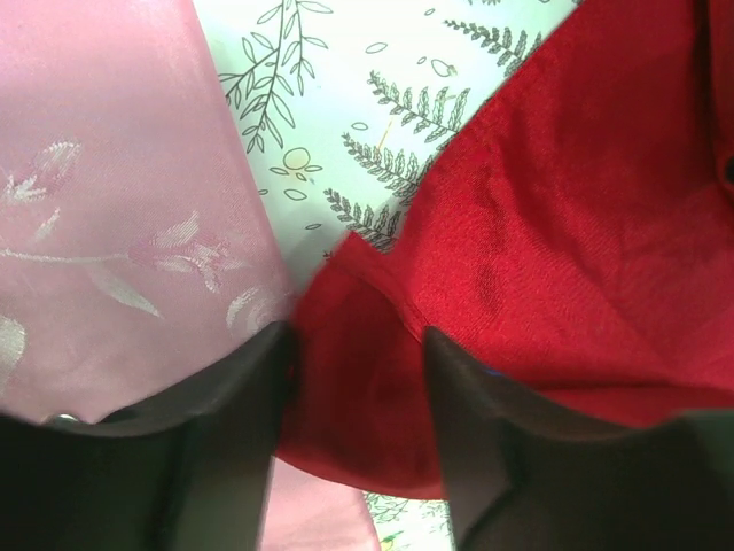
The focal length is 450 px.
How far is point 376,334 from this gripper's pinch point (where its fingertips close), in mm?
13

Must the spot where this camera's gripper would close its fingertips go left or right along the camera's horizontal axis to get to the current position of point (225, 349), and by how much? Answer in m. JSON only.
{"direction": "left", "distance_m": 0.042}

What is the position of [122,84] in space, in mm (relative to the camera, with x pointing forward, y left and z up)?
(114, 60, 50)

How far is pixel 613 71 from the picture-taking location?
6.14 inches

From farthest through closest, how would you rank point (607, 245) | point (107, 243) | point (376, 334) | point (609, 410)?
point (609, 410)
point (607, 245)
point (376, 334)
point (107, 243)

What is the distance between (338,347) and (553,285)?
3.65 inches

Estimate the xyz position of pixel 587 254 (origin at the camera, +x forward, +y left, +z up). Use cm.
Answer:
(18.2, -9.3, 1.0)

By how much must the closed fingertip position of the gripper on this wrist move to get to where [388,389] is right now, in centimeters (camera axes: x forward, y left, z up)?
(1.4, -1.2, -2.2)

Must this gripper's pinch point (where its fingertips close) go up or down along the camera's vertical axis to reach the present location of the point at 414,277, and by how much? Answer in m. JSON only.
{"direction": "up", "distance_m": 0.019}

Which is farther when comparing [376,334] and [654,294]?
[654,294]

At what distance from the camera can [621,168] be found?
0.172 m

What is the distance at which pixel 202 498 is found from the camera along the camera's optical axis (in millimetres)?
70

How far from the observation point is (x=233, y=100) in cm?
12.7

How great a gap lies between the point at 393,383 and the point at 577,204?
0.322 ft

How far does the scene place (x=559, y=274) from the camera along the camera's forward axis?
18.1cm

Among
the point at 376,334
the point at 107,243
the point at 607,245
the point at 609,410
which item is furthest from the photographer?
the point at 609,410

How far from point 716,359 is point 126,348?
0.276 m

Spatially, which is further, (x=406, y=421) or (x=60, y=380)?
(x=406, y=421)

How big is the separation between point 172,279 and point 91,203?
30mm

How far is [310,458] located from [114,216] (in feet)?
0.331

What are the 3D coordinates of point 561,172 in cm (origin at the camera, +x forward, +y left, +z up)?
(16.5, -7.5, 3.9)

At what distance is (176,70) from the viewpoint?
11.6 cm

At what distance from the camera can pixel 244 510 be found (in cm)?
9.6

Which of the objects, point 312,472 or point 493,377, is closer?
point 493,377

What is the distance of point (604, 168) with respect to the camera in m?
0.170

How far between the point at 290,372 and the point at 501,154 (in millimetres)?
104

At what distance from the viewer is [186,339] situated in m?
0.143
